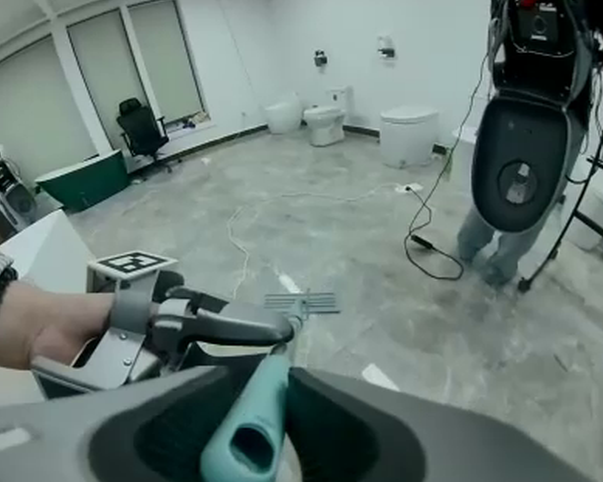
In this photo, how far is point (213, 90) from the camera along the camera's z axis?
3323 mm

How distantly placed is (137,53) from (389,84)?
11.553ft

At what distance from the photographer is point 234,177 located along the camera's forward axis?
237.6 cm

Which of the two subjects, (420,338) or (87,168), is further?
(87,168)

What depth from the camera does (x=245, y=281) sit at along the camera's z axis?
119.1cm

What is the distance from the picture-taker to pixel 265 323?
0.557 feet

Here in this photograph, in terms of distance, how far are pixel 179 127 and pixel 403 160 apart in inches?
132.14

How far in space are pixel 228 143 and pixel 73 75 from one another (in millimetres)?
2646

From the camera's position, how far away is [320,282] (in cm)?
115.0

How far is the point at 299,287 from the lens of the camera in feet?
3.733

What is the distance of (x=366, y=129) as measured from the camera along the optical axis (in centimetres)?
313.7

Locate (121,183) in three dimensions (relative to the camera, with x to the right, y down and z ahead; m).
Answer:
(-2.470, -0.845, 2.644)

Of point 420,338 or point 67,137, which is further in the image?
point 67,137

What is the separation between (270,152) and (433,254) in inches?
92.16

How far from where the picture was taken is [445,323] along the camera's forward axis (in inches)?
36.07

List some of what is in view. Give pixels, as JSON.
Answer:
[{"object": "teal end grip", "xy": [244, 419]}]

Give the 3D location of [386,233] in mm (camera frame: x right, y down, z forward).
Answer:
(518, -49, 1417)

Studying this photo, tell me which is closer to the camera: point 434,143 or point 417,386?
point 417,386
